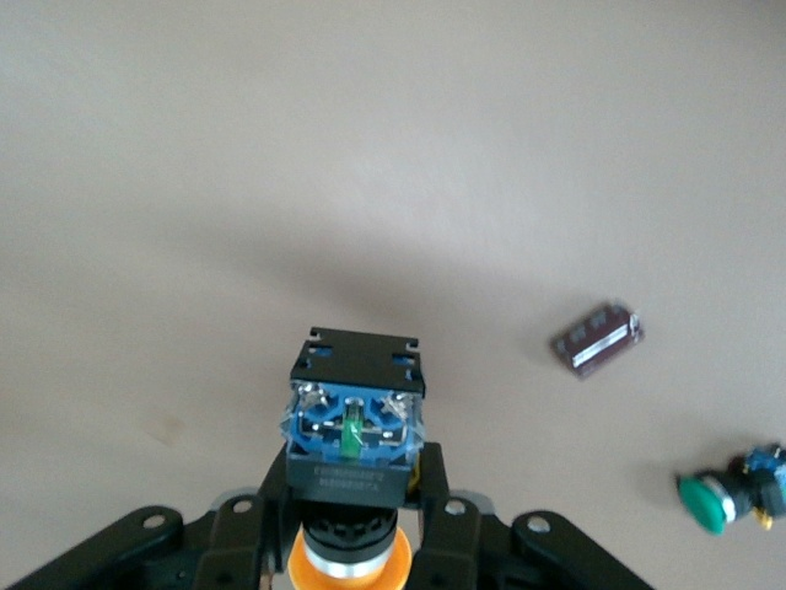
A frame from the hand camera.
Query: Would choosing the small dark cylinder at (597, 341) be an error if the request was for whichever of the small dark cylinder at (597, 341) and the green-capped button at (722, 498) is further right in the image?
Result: yes
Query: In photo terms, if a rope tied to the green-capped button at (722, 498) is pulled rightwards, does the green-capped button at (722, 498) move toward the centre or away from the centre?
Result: away from the centre
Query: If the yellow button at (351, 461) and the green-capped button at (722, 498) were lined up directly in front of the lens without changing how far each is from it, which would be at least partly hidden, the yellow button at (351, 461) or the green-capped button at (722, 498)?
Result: the green-capped button
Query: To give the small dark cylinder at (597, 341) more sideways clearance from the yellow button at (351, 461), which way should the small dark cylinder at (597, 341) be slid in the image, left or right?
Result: right
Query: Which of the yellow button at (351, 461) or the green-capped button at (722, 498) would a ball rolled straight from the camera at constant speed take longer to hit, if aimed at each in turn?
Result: the green-capped button
